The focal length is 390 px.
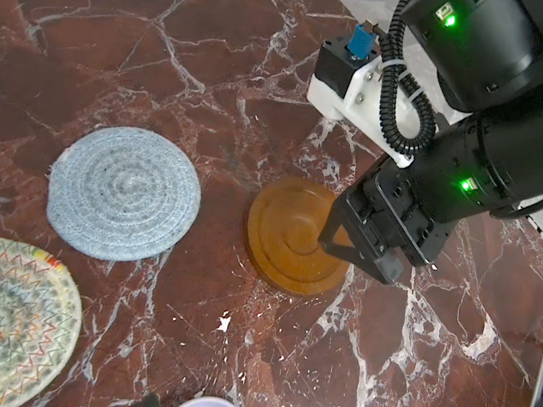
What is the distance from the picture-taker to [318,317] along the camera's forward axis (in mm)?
351

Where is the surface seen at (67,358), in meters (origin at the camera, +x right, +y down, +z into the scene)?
(-0.127, 0.093, 0.278)

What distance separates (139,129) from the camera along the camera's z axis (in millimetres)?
354

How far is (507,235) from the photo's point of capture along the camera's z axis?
48.3cm

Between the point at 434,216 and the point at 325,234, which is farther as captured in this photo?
the point at 325,234

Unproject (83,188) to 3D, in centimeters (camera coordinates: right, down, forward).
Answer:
(-13.6, -1.1, 32.2)

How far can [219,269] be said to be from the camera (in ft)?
1.111

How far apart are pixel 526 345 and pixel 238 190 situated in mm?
380

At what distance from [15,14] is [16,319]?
0.774 feet

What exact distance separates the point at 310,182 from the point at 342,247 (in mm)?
109

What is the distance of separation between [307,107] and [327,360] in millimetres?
254

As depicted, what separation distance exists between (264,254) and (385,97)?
17.7cm

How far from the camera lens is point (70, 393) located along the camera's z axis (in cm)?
27.7

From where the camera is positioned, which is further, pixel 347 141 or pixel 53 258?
pixel 347 141

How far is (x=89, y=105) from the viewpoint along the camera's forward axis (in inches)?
14.00

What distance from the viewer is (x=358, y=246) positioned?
252 millimetres

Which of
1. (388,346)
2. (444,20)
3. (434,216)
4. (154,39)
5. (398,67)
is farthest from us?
(154,39)

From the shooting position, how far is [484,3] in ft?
0.486

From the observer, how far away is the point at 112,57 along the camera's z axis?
0.380 metres

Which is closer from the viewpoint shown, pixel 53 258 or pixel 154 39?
pixel 53 258

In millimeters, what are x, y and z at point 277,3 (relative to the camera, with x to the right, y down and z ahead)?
(11, -233, 488)

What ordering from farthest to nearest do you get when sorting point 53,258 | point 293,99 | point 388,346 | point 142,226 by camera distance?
point 293,99 > point 388,346 > point 142,226 > point 53,258

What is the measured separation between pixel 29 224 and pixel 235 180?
15.4cm
